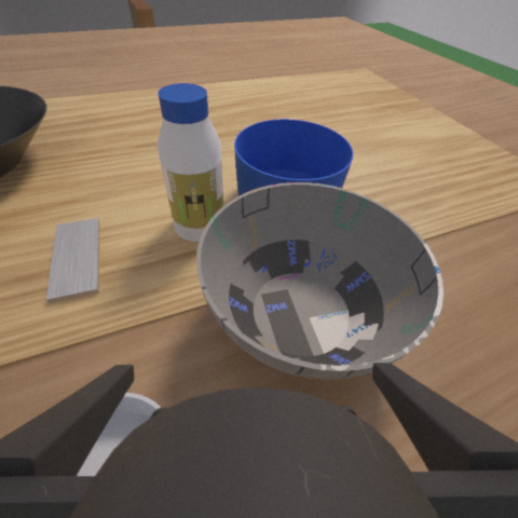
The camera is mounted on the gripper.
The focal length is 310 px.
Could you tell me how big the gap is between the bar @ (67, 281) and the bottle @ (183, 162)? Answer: 6 cm.
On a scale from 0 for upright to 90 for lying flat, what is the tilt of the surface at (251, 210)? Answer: 14 deg.
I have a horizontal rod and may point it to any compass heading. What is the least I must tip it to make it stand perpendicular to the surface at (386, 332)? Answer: 31 deg.
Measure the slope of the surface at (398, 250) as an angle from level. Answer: 74 deg.
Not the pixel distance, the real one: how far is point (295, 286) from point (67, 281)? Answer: 16 cm.
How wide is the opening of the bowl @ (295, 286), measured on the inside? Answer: 13 cm.
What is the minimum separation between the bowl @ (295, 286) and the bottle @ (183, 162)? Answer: 3 cm.
